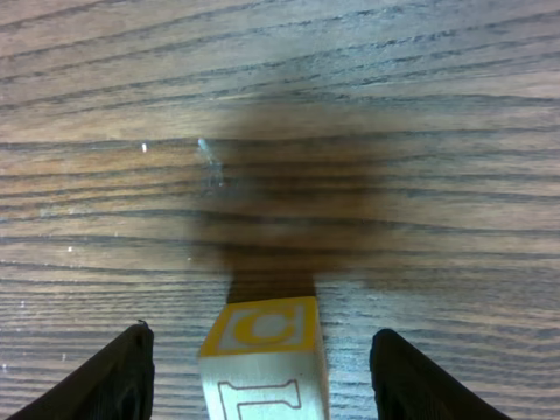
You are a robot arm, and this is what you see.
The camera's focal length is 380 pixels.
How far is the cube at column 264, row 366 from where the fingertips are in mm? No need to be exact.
6 mm
